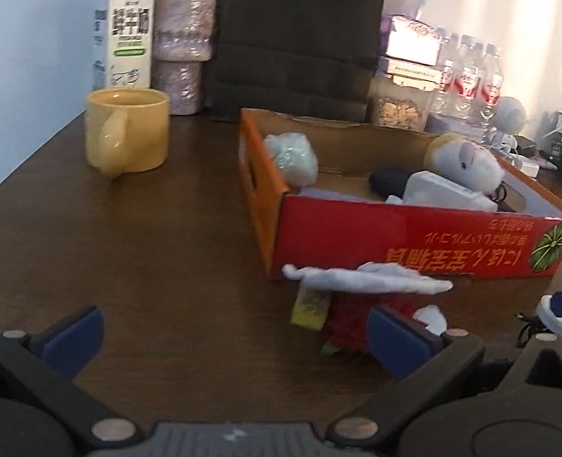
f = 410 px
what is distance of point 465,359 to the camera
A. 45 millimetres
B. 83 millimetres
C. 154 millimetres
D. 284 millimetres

B

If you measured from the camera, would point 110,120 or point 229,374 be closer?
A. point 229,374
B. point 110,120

A

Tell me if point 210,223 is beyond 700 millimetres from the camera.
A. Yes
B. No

B

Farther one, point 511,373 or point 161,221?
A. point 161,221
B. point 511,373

A

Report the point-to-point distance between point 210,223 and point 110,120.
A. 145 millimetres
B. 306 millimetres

A

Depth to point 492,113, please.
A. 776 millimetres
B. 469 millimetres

A

